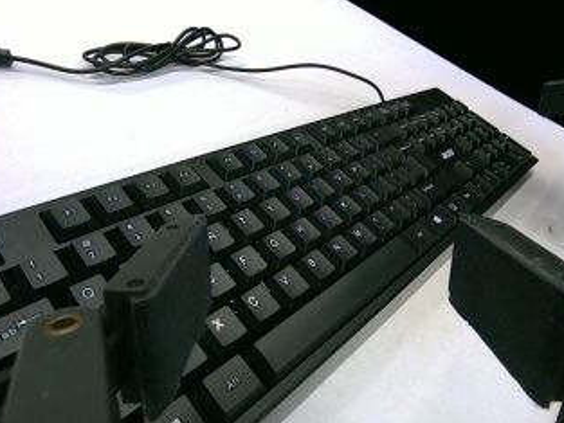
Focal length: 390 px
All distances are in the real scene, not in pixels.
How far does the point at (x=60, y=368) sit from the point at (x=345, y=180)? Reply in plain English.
20.4 centimeters

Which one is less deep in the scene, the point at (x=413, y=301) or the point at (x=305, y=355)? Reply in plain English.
It looks like the point at (x=305, y=355) is nearer.

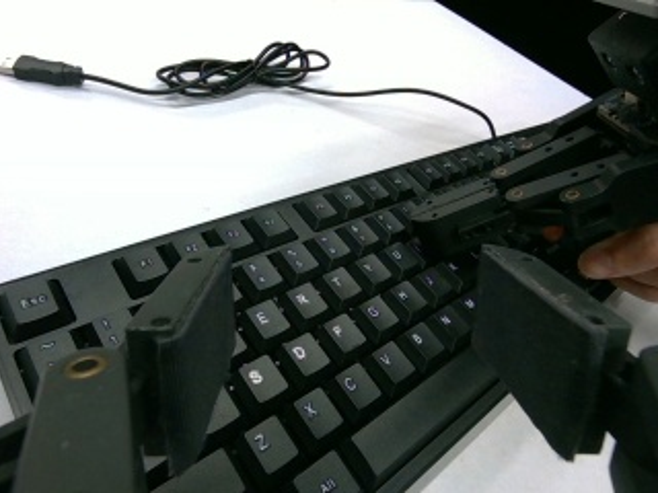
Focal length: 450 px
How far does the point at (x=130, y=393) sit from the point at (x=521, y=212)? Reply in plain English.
18.1 centimeters

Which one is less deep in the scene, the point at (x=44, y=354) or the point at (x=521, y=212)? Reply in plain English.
It looks like the point at (x=44, y=354) is nearer.

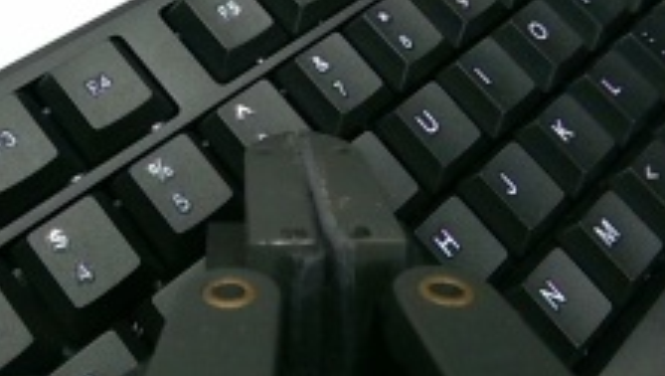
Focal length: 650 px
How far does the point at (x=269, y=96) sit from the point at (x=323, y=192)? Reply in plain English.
3.8 centimeters

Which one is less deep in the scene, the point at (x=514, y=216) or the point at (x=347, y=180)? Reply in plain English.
It looks like the point at (x=347, y=180) is nearer.

